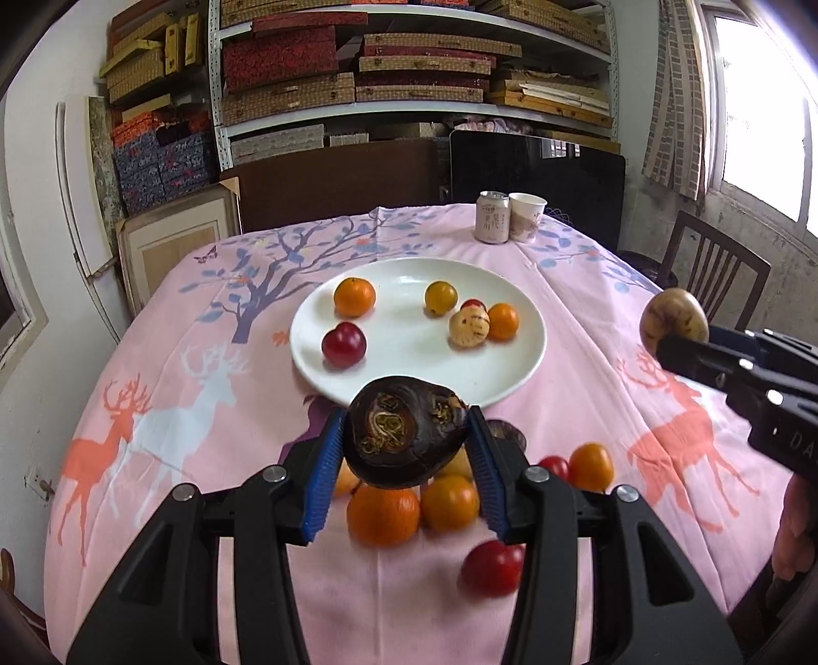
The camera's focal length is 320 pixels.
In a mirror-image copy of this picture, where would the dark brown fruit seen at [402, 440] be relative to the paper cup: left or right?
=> right
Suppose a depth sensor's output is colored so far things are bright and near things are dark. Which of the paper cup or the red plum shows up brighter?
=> the paper cup
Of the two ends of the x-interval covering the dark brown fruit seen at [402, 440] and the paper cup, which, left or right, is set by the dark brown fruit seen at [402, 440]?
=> left
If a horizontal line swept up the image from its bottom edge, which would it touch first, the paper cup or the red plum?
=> the red plum
